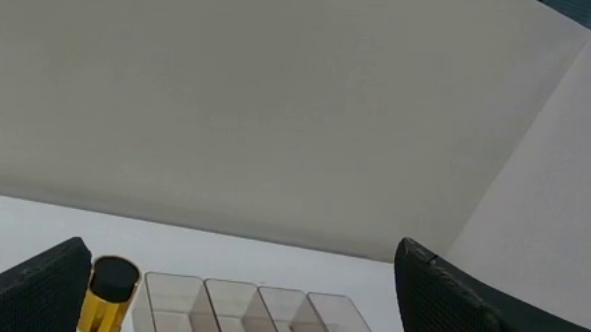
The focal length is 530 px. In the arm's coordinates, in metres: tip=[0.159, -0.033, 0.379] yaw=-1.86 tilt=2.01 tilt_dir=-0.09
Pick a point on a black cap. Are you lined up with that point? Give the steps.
Black cap: pixel (115, 277)
Spot straight below the gripper: below the image
Gap right in the image ~ -0.039 m
Gap up in the image ~ 0.236 m
Image right, in the arm's axes = (cos(yaw), sin(yaw)) = (cos(-1.86), sin(-1.86)) = (-0.285, -0.958)
Image up, in the arm's axes = (-sin(yaw), cos(yaw)) = (0.958, -0.285)
Move = gap right * image right + gap up * image up = -0.039 * (-0.285, -0.958) + 0.236 * (0.958, -0.285) = (0.237, -0.030) m
Target = tip + move = (0.159, -0.033) + (0.237, -0.030) = (0.396, -0.063) m
Length of the move = sqrt(0.237**2 + (-0.030)**2) = 0.239 m
Lined up (within 0.02 m)? 0.239 >= 0.02, so no
